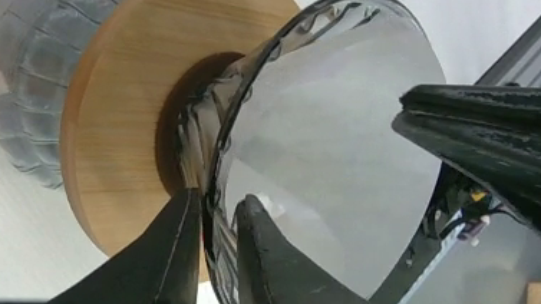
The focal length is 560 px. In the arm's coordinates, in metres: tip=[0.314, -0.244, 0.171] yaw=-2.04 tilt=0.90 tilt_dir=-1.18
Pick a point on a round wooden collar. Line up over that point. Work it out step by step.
Round wooden collar: at (122, 96)
Where the gripper would land: (128, 166)
Error right in the image ≈ -0.002 m
Error up in the image ≈ 0.024 m
Image right, in the arm's axes = (cos(yaw), sin(yaw)) = (cos(-2.04), sin(-2.04)) = (-0.452, -0.892)
Image up, in the arm's axes = (-sin(yaw), cos(yaw)) = (0.892, -0.452)
Move = error right × image right + error up × image up = -0.002 × (-0.452, -0.892) + 0.024 × (0.892, -0.452) = (0.022, -0.009) m
Target = tip + move = (0.314, -0.244) + (0.022, -0.009) = (0.336, -0.253) m
Distance to move = √(0.022² + (-0.009)²) = 0.024 m
Lined up already (within 0.02 m)? 0.024 ≥ 0.02, so no
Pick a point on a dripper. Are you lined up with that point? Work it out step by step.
Dripper: at (320, 118)
Where the gripper would land: (128, 166)
Error right in the image ≈ 0.034 m
Error up in the image ≈ 0.019 m
Image right, in the arm's axes = (cos(yaw), sin(yaw)) = (cos(-2.04), sin(-2.04)) = (-0.452, -0.892)
Image up, in the arm's axes = (-sin(yaw), cos(yaw)) = (0.892, -0.452)
Move = error right × image right + error up × image up = 0.034 × (-0.452, -0.892) + 0.019 × (0.892, -0.452) = (0.002, -0.039) m
Target = tip + move = (0.314, -0.244) + (0.002, -0.039) = (0.316, -0.283) m
Distance to move = √(0.002² + (-0.039)²) = 0.039 m
Lined up (within 0.02 m)? 0.039 ≥ 0.02, so no
